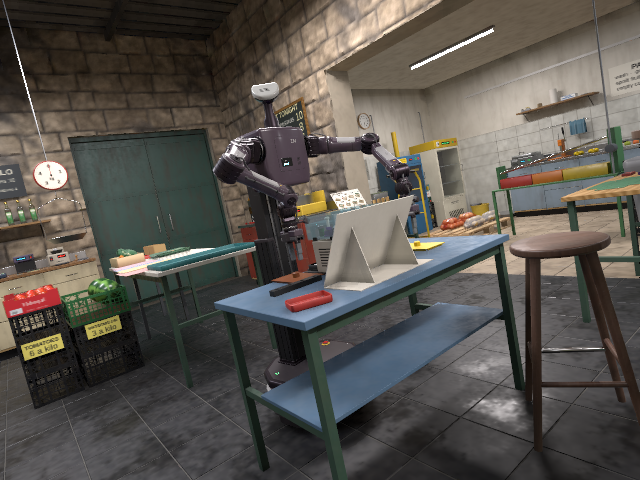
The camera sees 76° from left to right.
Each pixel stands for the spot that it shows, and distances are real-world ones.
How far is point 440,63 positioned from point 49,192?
6271mm

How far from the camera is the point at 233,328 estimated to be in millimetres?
1644

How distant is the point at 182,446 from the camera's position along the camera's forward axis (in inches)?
79.69

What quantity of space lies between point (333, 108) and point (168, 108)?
2950 millimetres

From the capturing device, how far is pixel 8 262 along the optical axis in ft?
16.44

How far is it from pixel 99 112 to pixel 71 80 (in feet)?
1.63

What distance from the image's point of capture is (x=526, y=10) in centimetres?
521.4

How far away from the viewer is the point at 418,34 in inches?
208.14

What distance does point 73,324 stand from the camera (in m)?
3.05

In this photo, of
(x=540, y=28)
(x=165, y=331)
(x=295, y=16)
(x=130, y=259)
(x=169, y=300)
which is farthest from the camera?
(x=540, y=28)

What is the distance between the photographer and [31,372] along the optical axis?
2.88 m

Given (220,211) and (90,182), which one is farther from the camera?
(220,211)

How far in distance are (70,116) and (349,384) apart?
18.653 ft

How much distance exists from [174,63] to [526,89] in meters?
5.93

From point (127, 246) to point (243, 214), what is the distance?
1.89 m

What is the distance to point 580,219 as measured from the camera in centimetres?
581.8

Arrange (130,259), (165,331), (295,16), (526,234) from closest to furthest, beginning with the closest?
(130,259) → (165,331) → (295,16) → (526,234)

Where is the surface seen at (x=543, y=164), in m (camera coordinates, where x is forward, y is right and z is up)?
(6.676, 3.656, 1.235)

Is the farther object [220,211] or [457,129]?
[457,129]

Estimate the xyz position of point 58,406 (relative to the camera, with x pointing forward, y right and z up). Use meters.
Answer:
(2.860, -1.832, -1.167)

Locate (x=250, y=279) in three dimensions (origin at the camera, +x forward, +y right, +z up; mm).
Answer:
(6427, -1094, -622)

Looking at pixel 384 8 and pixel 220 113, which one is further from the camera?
pixel 220 113

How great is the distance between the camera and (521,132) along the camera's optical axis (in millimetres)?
7377
